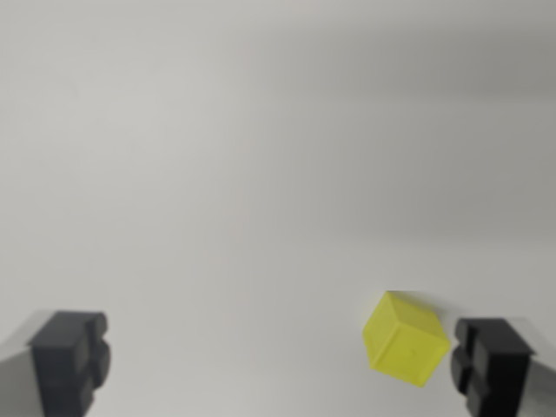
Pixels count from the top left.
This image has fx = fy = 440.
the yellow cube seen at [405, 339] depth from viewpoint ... 0.39 metres.
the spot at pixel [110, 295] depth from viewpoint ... 0.45 metres.
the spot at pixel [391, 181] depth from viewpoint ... 0.40 metres.
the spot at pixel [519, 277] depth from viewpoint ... 0.43 metres.
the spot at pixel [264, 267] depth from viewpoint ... 0.43 metres.
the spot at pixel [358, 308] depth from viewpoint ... 0.45 metres.
